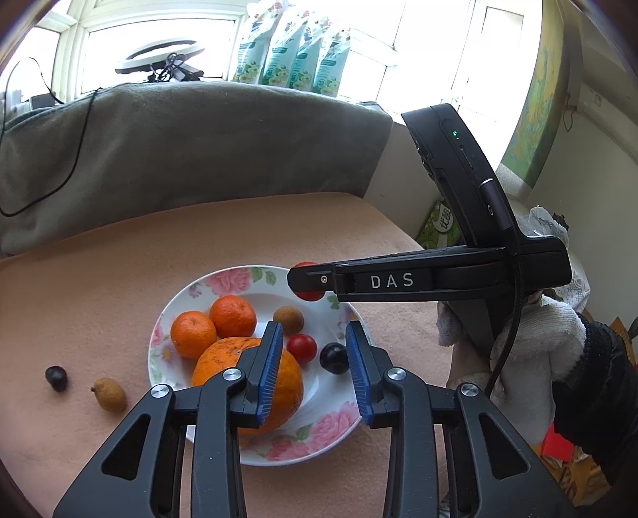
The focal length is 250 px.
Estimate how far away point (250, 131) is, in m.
0.291
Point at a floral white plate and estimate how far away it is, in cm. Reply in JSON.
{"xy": [188, 293], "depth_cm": 19.7}
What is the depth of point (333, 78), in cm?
44.5
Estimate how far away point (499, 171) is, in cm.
74.8
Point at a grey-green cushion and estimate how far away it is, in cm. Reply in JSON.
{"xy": [191, 136], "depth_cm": 24.6}
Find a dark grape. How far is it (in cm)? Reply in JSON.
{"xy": [334, 358], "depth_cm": 16.2}
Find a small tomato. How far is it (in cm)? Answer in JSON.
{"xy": [302, 348], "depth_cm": 18.5}
